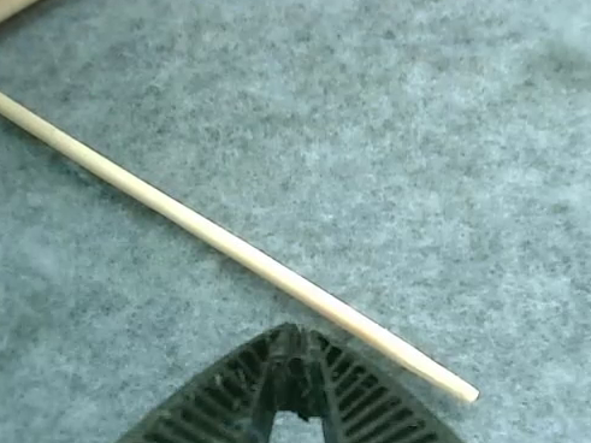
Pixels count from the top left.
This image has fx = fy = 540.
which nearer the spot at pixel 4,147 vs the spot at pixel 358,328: the spot at pixel 358,328
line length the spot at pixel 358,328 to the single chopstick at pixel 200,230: 5.3 cm
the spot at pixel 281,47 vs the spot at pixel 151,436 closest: the spot at pixel 151,436
